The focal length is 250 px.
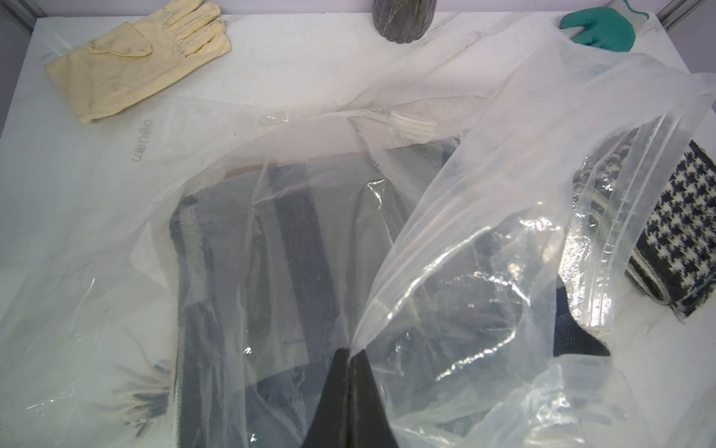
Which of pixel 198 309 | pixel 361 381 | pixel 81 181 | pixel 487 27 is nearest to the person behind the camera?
pixel 361 381

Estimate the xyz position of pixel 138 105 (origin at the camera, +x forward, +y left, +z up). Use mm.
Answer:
(357, 310, 153)

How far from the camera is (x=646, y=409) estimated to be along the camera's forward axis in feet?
0.951

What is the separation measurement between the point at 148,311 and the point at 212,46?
365 mm

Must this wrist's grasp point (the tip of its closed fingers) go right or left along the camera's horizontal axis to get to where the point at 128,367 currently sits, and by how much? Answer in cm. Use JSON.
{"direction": "left", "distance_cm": 23.8}

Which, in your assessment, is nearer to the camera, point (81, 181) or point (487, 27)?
point (81, 181)

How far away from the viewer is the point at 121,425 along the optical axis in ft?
0.814

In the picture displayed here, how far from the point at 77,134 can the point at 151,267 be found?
0.216m

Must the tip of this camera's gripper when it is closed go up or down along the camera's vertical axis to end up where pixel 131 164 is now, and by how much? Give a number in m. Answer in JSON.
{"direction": "up", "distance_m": 0.119}

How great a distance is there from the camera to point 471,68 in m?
0.426

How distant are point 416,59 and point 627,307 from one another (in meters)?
0.449

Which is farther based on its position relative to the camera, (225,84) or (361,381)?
(225,84)

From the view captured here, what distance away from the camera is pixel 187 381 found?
0.206 m

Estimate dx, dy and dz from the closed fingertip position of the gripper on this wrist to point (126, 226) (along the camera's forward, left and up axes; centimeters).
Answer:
(21.1, 28.0, 4.3)

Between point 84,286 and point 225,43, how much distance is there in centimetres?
36.3

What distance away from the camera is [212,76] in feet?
1.251

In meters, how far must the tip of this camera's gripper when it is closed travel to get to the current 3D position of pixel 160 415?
0.286

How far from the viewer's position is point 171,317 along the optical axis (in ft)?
0.917

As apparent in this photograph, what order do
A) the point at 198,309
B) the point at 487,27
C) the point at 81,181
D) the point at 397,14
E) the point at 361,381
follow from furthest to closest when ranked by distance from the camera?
1. the point at 487,27
2. the point at 397,14
3. the point at 81,181
4. the point at 198,309
5. the point at 361,381

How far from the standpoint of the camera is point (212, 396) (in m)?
0.201

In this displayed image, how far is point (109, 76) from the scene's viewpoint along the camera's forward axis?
0.359 metres

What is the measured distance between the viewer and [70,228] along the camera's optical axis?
0.301 metres

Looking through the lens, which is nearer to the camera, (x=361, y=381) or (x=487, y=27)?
(x=361, y=381)

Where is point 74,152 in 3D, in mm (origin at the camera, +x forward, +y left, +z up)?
(330, 371, 84)

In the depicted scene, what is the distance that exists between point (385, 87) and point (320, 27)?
15.8cm

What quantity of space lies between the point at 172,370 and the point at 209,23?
18.48 inches

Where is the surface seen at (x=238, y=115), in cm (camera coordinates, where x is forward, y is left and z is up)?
(36.5, 16.9, 14.3)
